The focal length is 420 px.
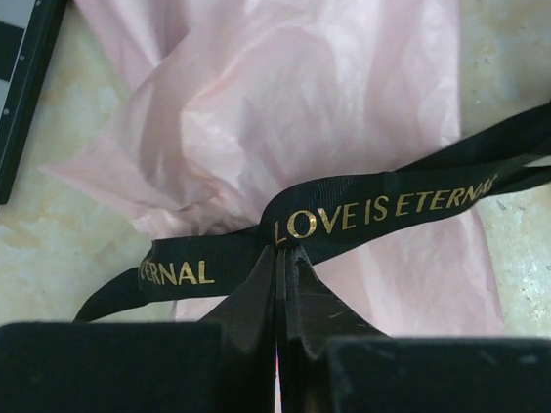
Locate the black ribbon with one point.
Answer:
[372, 205]

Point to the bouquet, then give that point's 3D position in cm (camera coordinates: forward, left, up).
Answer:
(283, 92), at (18.2, -0.4, 4.9)

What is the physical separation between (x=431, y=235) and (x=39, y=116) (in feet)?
0.85

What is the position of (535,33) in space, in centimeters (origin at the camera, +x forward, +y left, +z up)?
(24.5, -15.6, 10.3)

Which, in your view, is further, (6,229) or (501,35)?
(6,229)

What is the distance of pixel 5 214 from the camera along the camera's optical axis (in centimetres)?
29.1

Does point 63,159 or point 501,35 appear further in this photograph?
point 63,159

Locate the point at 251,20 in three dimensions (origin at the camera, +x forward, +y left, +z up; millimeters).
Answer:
(173, 10, 77)

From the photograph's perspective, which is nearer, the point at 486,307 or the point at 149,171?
the point at 149,171

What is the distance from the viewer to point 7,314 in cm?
29.4

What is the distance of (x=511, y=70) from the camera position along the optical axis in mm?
247

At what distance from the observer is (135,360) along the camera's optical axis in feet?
0.11

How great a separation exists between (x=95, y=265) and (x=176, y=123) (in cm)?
15.8

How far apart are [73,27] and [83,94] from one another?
4.5 centimetres

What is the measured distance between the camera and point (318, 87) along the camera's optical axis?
18.6cm

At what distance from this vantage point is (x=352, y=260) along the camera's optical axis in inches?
8.23

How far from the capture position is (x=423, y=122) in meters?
0.18

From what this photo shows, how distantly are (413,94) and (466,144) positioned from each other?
0.03 metres

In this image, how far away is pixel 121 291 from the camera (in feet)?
0.87
